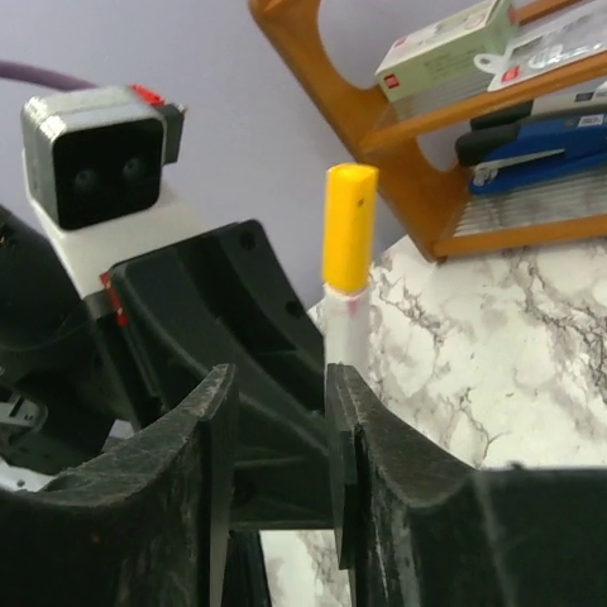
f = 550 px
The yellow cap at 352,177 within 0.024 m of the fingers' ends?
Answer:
no
